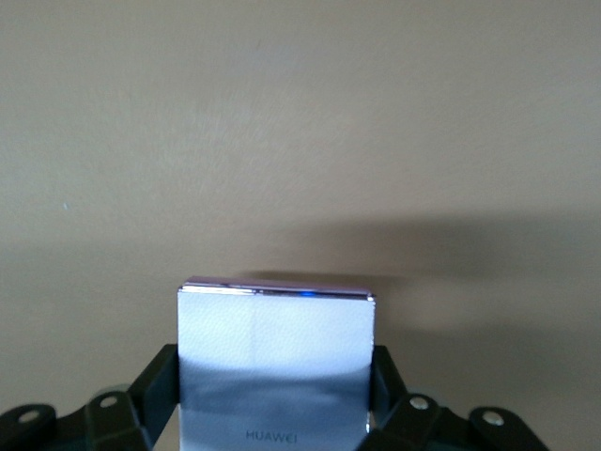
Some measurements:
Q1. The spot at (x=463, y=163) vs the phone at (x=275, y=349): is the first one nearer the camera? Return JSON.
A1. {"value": false}

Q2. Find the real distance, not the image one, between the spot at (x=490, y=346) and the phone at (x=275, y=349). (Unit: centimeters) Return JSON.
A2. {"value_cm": 10.8}

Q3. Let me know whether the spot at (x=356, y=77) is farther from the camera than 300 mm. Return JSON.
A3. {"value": false}

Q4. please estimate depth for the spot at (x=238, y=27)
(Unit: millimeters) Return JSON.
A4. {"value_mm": 174}

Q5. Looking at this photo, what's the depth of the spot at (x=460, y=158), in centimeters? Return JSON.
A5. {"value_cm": 16.7}

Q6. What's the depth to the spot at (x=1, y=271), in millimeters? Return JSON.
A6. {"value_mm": 201}

